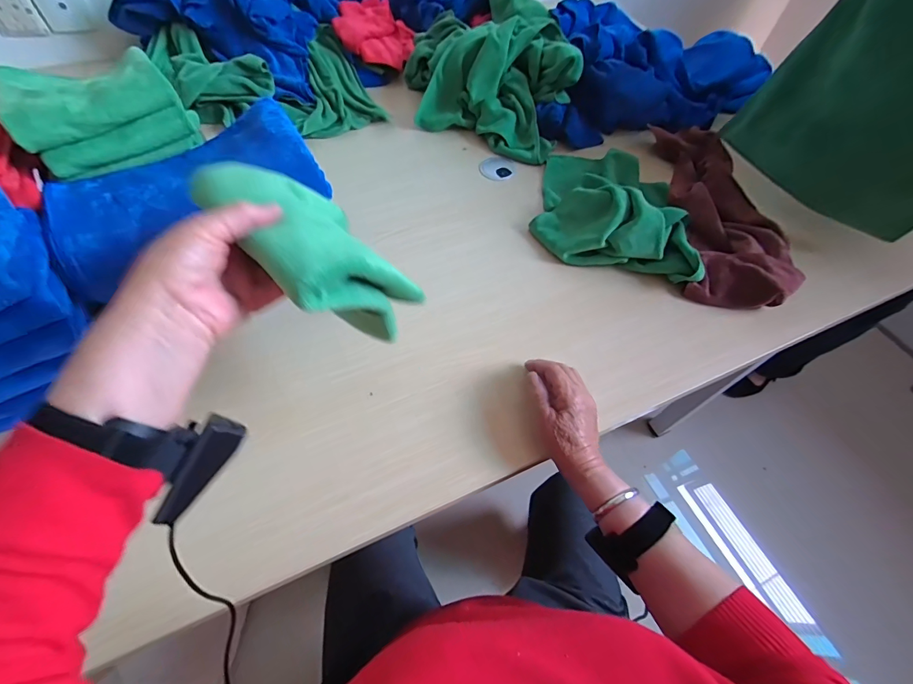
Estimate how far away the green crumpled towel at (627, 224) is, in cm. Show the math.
Edges: (529, 224), (685, 224)
True size ≈ 25.4 cm
Size in the image = 685 − 529 = 156 px
Focal length ≈ 400 px
Distance from the camera = focal length × true size / size in the image = 400 × 25.4 / 156 = 65.1 cm
